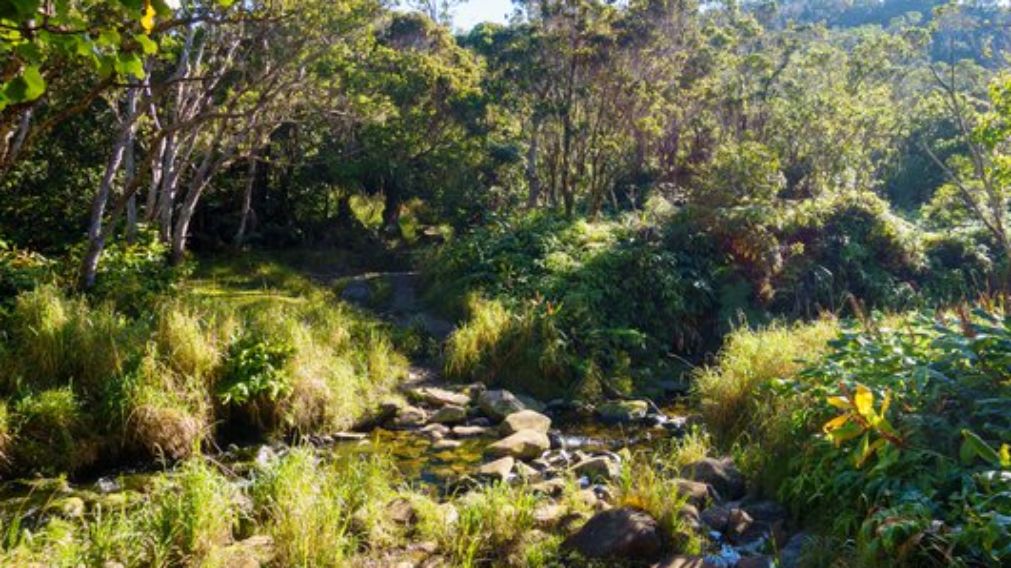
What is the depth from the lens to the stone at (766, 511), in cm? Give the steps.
Edge pixels: (745, 511), (785, 511)
Actual size across the view ~ 28.7 cm
Apparent size = 785 - 745 = 40 px
Focal length ~ 720 px
Depth = focal length * actual size / apparent size = 720 * 28.7 / 40 = 516.6 cm
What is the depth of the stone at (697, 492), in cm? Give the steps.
Edge pixels: (674, 480), (713, 503)
Actual size across the view ~ 34.2 cm
Apparent size = sqrt((713 - 674)**2 + (503 - 480)**2) = 45 px
Depth = focal length * actual size / apparent size = 720 * 34.2 / 45 = 547.2 cm
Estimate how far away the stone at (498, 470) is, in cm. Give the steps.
Edge pixels: (475, 472), (516, 465)
Actual size across the view ~ 37.8 cm
Apparent size = sqrt((516 - 475)**2 + (472 - 465)**2) = 42 px
Depth = focal length * actual size / apparent size = 720 * 37.8 / 42 = 648.0 cm
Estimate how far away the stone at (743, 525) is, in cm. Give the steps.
Edge pixels: (737, 507), (737, 543)
Actual size across the view ~ 25.1 cm
Apparent size = 543 - 507 = 36 px
Depth = focal length * actual size / apparent size = 720 * 25.1 / 36 = 502.0 cm
